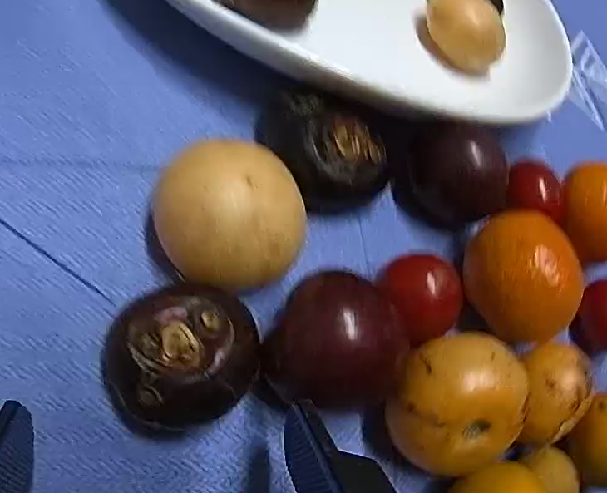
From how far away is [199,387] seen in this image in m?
0.123

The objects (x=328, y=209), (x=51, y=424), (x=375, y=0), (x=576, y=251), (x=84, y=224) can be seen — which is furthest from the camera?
(x=375, y=0)

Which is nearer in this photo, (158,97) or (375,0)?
(158,97)

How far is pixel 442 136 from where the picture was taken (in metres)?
0.177

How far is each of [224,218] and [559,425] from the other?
0.429ft

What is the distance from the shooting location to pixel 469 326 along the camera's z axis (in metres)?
0.183

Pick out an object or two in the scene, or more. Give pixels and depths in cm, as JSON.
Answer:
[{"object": "dark brown fruit", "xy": [181, 355], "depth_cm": 12.3}]

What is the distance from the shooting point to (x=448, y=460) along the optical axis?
136mm

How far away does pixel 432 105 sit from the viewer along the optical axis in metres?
0.170

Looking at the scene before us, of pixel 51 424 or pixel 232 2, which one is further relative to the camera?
pixel 232 2

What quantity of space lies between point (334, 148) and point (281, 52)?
0.116 ft

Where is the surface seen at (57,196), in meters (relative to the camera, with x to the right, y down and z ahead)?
(-0.077, -0.017, 0.148)

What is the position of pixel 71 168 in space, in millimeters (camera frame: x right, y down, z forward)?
(-75, -27, 154)

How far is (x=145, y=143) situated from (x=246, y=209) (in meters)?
0.056

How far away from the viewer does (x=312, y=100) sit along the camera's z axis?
172 mm

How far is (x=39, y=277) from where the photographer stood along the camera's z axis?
137 millimetres

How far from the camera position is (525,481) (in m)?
0.133

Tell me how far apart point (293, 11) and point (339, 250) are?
9.8cm
